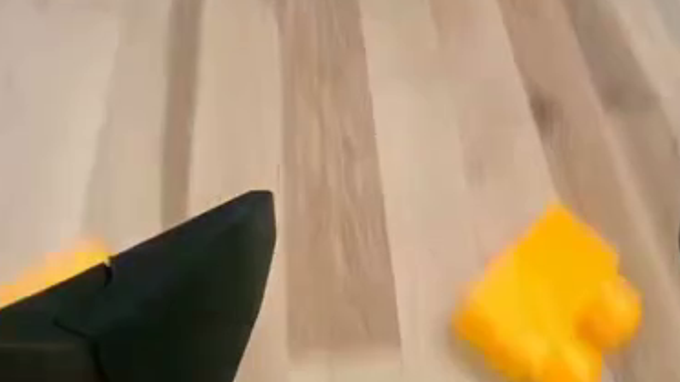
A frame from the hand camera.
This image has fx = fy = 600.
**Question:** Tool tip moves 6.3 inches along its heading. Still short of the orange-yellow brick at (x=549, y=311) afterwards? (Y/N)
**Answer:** N

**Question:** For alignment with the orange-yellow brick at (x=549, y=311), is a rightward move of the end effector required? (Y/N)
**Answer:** Y

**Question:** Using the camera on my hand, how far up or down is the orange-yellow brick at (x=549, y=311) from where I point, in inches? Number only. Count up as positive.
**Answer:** -3.9

